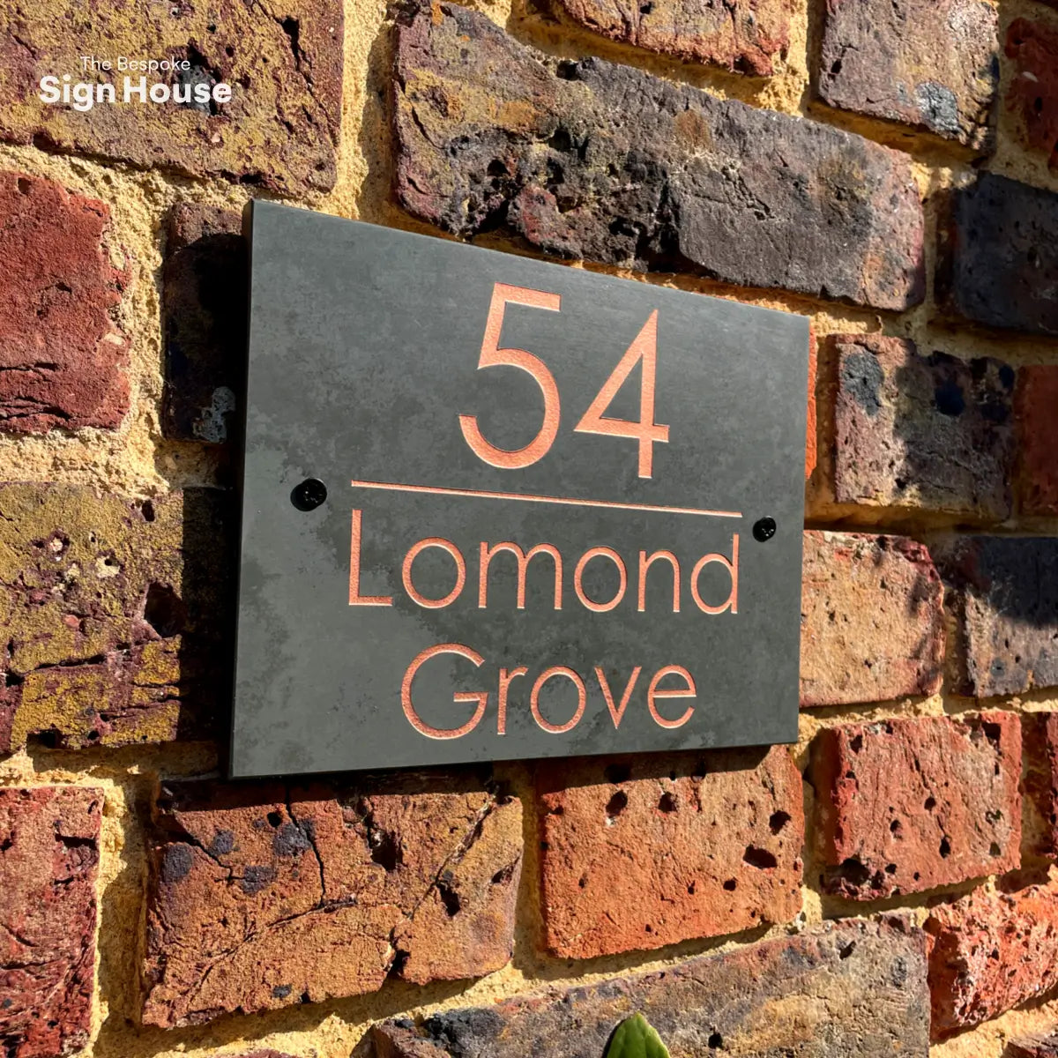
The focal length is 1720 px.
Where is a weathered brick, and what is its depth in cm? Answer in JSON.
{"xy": [324, 892], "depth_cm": 50.8}
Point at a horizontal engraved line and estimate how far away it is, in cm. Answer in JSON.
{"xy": [541, 499], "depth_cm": 53.1}
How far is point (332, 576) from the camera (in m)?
0.494
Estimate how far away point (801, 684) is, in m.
0.606
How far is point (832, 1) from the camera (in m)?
0.626
